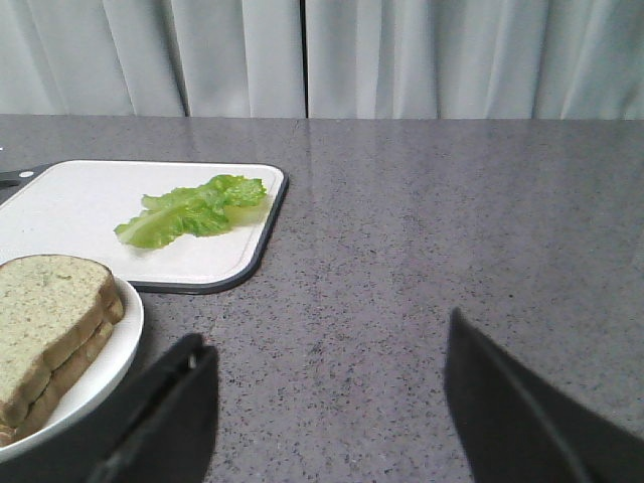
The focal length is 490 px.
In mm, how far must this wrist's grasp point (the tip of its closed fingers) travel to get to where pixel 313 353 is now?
252

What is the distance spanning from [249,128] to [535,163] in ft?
1.312

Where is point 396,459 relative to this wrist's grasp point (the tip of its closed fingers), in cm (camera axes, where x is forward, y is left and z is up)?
(17.4, -4.2, -10.2)

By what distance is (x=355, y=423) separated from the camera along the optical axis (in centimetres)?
31.2

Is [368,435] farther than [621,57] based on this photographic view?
No

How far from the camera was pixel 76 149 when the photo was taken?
692mm

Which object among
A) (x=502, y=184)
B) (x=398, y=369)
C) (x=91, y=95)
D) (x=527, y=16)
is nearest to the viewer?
(x=398, y=369)

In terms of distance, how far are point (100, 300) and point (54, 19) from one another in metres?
0.563

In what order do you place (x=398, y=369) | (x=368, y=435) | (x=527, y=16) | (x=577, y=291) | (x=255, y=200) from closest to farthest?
(x=368, y=435)
(x=398, y=369)
(x=577, y=291)
(x=255, y=200)
(x=527, y=16)

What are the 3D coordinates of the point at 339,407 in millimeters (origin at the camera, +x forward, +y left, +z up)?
(322, -13, -115)

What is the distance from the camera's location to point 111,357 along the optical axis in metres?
0.355

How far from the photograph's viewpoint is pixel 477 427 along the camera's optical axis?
9.6 centimetres

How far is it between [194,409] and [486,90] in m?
0.729

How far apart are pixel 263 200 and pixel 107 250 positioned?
164 mm

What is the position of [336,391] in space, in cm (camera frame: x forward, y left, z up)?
(33.2, -1.2, -10.8)

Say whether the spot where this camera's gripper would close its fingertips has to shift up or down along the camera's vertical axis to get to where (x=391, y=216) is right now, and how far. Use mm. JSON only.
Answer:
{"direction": "up", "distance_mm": 46}

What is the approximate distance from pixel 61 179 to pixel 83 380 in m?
0.342

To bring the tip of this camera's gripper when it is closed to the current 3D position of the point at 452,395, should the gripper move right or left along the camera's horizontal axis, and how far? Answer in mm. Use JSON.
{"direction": "right", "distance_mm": 26}

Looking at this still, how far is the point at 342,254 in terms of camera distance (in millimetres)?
464

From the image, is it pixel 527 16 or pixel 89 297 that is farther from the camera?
pixel 527 16

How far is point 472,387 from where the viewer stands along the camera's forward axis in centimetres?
9.7

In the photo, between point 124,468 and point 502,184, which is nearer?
point 124,468

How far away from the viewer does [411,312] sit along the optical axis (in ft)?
1.297

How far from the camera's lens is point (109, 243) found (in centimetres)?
48.3

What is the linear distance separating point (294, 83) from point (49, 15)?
368 millimetres

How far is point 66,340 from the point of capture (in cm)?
32.8

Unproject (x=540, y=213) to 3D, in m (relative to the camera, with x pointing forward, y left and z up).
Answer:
(0.513, -0.228, 0.017)
